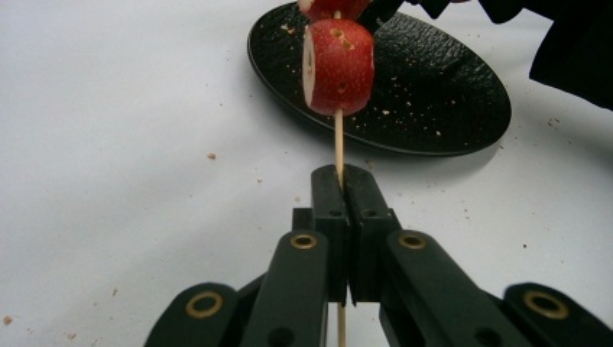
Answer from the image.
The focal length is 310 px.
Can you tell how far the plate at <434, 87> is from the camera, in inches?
It's roughly 10.2 inches from the lens.

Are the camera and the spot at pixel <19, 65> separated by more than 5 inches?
Yes

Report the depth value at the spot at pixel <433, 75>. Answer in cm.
27.1 centimetres.

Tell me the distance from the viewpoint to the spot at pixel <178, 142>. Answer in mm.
186 millimetres.

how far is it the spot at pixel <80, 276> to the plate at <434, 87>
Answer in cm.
The distance is about 26.4 centimetres.

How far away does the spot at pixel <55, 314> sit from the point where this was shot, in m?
Approximately 0.120 metres.

